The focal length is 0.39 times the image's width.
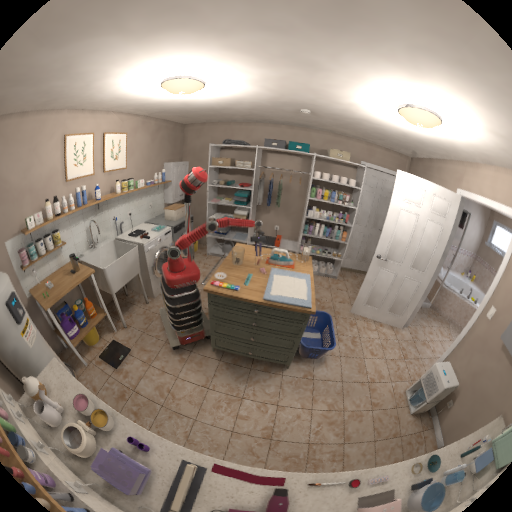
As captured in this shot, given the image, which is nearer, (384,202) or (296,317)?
(296,317)

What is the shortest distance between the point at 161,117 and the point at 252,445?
410.3 centimetres

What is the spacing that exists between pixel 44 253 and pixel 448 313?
19.170 feet

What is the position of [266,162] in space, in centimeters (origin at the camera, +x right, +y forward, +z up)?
(17.9, 312.8, 159.8)

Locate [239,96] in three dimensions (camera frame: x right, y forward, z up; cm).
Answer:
(-16.5, 152.6, 159.3)

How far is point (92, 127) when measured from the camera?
131.7 centimetres

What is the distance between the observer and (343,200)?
9.815 ft

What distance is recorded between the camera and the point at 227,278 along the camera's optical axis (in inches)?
62.91

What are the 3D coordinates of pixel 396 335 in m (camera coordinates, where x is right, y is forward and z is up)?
(1.998, 2.165, -1.131)

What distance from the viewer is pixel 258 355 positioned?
5.652ft

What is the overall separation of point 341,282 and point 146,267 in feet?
10.230

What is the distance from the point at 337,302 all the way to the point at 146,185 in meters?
3.318

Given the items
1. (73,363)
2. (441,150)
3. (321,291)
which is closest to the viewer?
(73,363)

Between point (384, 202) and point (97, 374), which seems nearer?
point (97, 374)

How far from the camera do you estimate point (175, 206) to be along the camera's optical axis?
285.9cm

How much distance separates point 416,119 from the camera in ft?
2.796

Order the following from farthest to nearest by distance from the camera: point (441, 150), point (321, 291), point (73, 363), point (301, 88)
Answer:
point (321, 291) → point (441, 150) → point (73, 363) → point (301, 88)

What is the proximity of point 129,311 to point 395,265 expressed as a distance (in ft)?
11.348

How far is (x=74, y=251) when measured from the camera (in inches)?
61.03

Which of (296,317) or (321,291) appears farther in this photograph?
(321,291)

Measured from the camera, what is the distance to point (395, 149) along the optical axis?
7.809 feet

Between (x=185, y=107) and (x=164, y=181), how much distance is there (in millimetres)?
1238

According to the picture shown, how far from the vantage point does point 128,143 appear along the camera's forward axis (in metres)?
1.957
